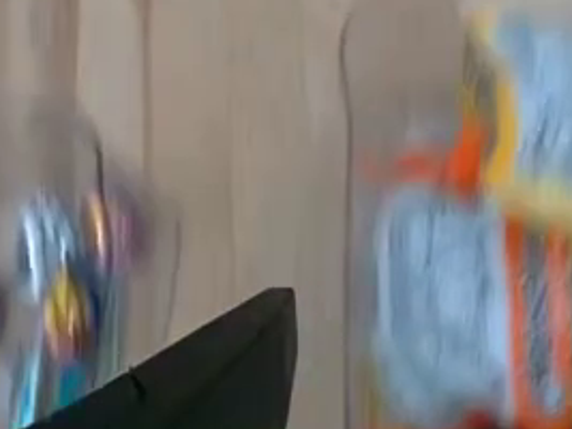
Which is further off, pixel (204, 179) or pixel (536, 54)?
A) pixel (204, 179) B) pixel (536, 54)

A) pixel (204, 179)

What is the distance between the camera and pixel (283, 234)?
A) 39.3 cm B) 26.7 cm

A) 39.3 cm

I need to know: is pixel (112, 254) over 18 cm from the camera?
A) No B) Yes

B) Yes

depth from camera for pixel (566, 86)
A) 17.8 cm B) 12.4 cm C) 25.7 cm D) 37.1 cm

C) 25.7 cm

